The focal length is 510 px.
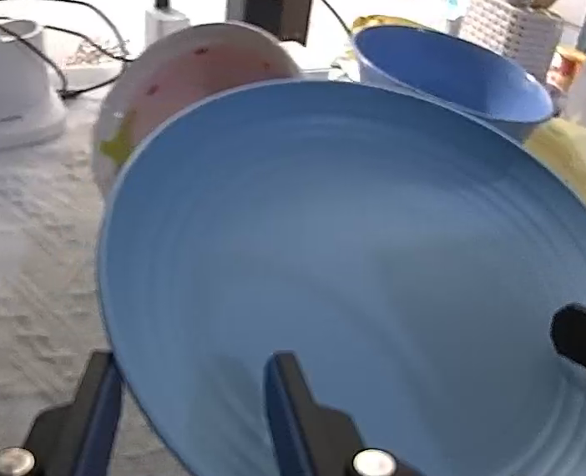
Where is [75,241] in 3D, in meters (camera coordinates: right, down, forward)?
(-0.122, 0.002, 0.269)

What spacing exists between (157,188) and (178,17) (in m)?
0.264

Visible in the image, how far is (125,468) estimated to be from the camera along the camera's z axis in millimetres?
180

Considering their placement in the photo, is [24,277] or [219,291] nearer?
[219,291]

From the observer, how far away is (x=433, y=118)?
0.700 ft

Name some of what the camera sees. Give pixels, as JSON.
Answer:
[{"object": "spotted bowl", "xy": [194, 94]}]

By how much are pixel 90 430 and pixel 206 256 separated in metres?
0.077

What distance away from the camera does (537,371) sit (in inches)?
6.41

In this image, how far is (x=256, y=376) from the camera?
135 mm

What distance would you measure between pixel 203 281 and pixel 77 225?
166mm

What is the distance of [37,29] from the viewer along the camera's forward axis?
0.338 metres

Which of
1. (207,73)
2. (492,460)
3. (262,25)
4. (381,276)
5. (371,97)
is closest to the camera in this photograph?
(492,460)

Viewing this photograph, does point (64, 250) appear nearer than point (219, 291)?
No

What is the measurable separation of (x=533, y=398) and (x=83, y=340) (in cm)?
19.3

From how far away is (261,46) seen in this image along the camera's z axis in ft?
0.836

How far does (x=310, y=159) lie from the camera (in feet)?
0.631

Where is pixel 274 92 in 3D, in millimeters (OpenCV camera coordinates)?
(-6, -56, 191)

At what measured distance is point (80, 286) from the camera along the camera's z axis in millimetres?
246
